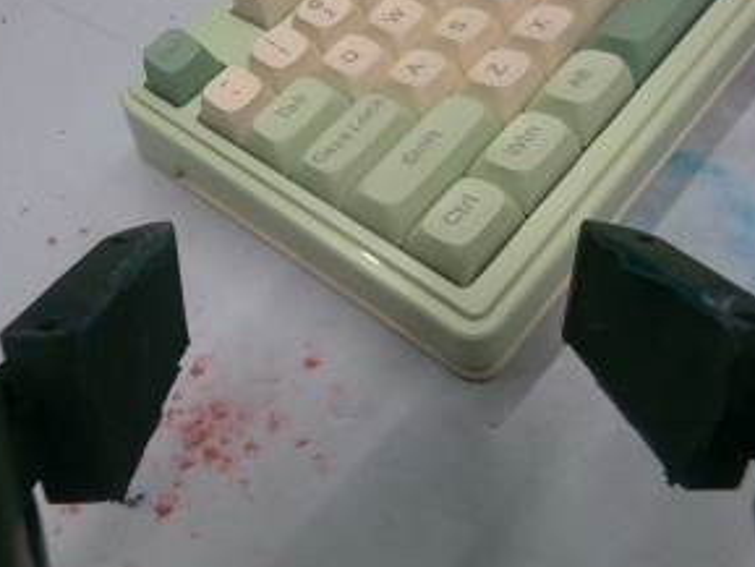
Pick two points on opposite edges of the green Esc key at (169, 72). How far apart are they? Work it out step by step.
Real span ~ 1.9 cm
Endpoints: (153, 89), (199, 43)
Span in the image = sqrt((199 - 153)**2 + (89 - 43)**2) = 65 px
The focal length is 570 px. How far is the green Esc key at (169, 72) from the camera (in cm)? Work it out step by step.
Depth = focal length * real span / span in the image = 570 * 1.9 / 65 = 16.7 cm
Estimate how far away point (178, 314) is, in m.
0.104
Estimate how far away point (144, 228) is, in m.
0.101
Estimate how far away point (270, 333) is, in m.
0.155
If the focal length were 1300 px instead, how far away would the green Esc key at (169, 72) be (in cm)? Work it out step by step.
Depth = focal length * real span / span in the image = 1300 * 1.9 / 65 = 38.0 cm
